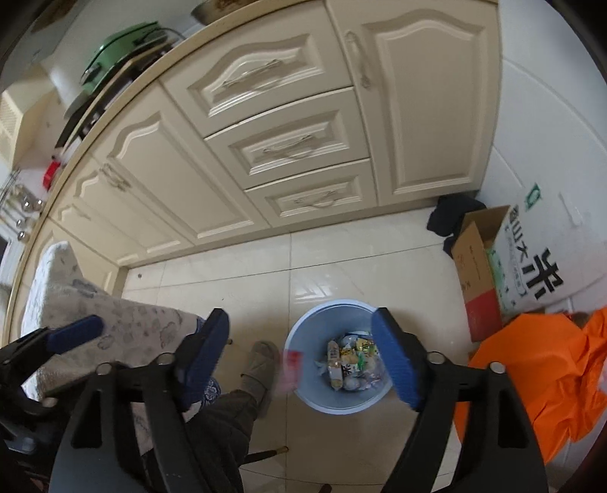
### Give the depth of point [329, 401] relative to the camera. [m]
around 0.464 m

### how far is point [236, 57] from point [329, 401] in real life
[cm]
around 78.9 cm

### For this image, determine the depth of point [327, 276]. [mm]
around 831 mm

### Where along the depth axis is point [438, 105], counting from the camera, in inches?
around 16.7 in

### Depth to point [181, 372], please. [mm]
around 71 mm

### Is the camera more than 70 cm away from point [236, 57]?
no

